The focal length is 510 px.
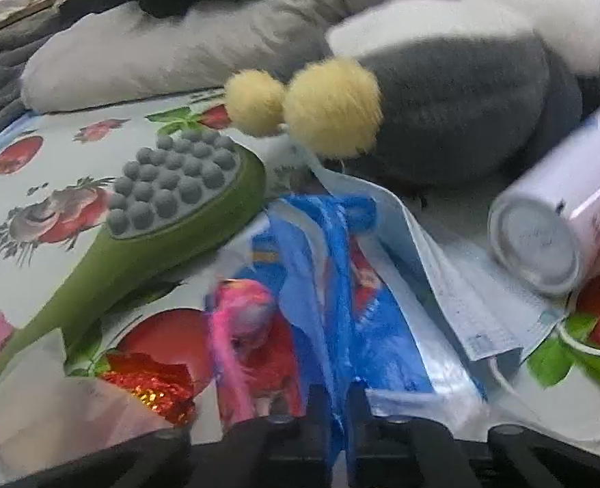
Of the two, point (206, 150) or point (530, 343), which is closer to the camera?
point (530, 343)

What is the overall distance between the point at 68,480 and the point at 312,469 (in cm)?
4.8

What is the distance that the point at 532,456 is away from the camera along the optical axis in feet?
0.26

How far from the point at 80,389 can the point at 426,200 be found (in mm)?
226

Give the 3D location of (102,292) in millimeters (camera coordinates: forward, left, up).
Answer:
(282, 116, -27)

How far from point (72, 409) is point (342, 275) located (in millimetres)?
144

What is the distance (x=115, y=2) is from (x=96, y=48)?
0.16 meters

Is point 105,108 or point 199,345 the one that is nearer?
point 199,345

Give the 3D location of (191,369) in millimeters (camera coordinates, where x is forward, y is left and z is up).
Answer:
(250, 56, -63)

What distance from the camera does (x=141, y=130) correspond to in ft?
1.50

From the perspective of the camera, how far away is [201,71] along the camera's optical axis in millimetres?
498

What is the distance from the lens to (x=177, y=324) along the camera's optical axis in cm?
27.7

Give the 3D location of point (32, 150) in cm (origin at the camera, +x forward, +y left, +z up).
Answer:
(48.6, 28.7, 10.4)

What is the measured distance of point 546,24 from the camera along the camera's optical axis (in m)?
0.29

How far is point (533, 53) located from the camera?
265 mm

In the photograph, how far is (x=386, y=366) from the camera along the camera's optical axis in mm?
164

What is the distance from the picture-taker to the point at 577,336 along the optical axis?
218mm

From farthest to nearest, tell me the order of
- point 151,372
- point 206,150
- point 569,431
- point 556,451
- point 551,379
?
point 206,150
point 151,372
point 551,379
point 569,431
point 556,451

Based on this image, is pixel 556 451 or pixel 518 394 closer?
pixel 556 451

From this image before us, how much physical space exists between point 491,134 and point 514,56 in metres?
0.05

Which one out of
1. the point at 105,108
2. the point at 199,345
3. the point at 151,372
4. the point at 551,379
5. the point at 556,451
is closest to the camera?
the point at 556,451

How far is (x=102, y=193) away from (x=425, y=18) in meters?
0.28

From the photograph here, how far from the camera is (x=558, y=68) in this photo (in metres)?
0.28
